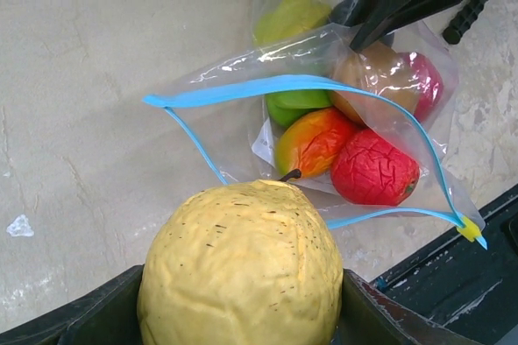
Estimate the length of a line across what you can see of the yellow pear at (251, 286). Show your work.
Real size ≈ 6.6 cm
Opposite edges: (143, 268), (341, 302)
Apparent size = sqrt((341 - 143)^2 + (302 - 268)^2) = 201 px
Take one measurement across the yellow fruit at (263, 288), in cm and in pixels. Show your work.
Real size ≈ 6.5 cm
Opposite edges: (144, 269), (341, 302)
Apparent size = sqrt((341 - 144)^2 + (302 - 269)^2) = 200 px
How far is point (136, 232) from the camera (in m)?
0.308
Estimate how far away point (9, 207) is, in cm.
28.1
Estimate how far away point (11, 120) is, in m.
0.290
